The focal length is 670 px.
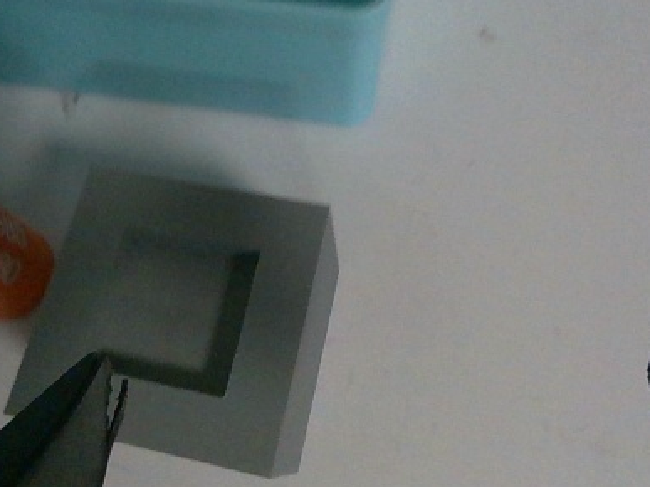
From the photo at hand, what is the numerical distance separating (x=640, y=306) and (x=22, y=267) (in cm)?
26.9

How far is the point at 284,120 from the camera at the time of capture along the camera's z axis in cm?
32.6

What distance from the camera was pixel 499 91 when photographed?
0.330 metres

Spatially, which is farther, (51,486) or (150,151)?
(150,151)

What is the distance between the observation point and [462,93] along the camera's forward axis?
331mm

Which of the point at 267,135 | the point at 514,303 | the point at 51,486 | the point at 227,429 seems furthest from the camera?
the point at 267,135

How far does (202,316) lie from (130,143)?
0.143 m

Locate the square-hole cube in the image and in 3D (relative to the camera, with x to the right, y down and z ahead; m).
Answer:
(291, 335), at (-0.011, 0.029, 0.216)

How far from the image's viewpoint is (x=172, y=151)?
32.9 cm

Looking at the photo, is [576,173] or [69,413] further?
[576,173]

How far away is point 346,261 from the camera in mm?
309

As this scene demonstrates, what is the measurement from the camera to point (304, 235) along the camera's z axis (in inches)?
8.90

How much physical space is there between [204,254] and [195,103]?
0.121 metres

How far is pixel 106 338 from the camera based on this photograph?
224 millimetres

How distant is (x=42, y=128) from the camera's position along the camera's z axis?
1.108ft

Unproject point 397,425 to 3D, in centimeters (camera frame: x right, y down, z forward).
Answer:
(3.0, 7.7, 28.7)

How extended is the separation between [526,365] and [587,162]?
10.1 cm

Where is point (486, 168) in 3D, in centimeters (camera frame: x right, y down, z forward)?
(7.6, -3.6, 31.9)
